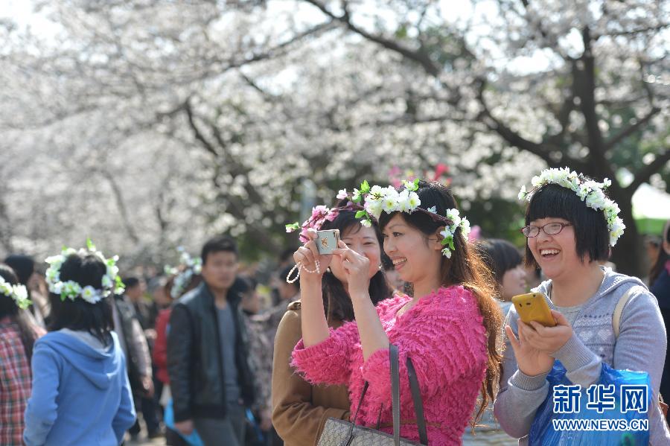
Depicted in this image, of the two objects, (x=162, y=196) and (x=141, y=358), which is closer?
(x=141, y=358)

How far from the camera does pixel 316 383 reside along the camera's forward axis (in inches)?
229

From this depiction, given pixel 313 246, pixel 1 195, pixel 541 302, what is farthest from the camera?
pixel 1 195

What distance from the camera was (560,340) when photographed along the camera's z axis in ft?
15.8

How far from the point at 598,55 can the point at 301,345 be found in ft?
49.3

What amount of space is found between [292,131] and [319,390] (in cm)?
2008

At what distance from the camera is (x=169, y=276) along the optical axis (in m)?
17.6

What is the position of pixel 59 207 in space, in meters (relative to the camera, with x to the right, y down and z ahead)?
(-8.02, -0.46, 46.50)

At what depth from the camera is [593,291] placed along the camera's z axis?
17.8 ft

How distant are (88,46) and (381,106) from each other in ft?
21.0

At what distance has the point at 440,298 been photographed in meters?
5.39

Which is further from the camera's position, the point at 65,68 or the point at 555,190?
the point at 65,68

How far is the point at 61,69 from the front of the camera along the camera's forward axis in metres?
22.3

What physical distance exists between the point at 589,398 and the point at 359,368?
91 cm

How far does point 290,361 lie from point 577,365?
1722 millimetres

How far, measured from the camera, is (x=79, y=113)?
2412 cm

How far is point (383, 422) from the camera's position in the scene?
17.6 ft

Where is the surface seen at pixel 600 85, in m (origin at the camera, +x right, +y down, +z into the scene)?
(4.29, -2.23, 25.81)

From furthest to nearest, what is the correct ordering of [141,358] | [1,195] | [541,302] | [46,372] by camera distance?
1. [1,195]
2. [141,358]
3. [46,372]
4. [541,302]

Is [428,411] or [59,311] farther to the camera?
[59,311]

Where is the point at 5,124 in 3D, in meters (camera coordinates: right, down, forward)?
(-5.05, -1.51, 24.48)

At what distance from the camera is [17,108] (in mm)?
25000

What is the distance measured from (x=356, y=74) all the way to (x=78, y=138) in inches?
211
